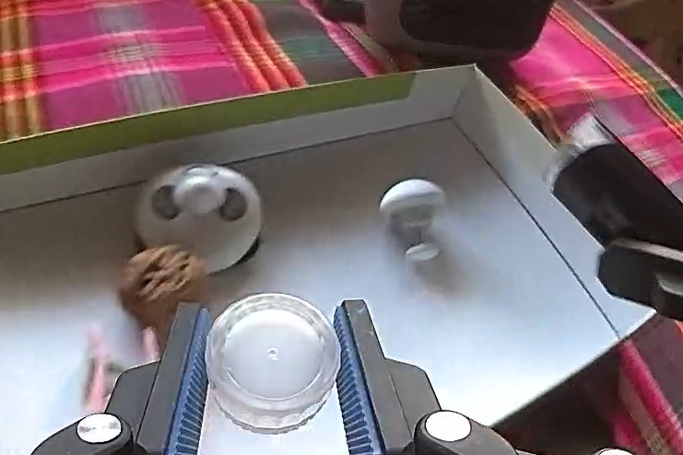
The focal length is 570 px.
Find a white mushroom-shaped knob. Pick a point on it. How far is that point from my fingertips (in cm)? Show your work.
Where the fingertips would meet: at (268, 322), depth: about 13.1 cm
White mushroom-shaped knob: at (410, 206), depth: about 21.0 cm
Forward = object depth - fingertip depth = 21.0 - 13.1 = 7.9 cm
Right of the fingertips: about 5.4 cm
Down from the fingertips: about -2.3 cm
Distance = sqrt(forward^2 + right^2 + down^2) = sqrt(7.9^2 + 5.4^2 + (-2.3)^2) = 9.8 cm
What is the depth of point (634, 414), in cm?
17.9
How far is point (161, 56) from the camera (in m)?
0.287
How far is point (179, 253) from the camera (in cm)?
18.0
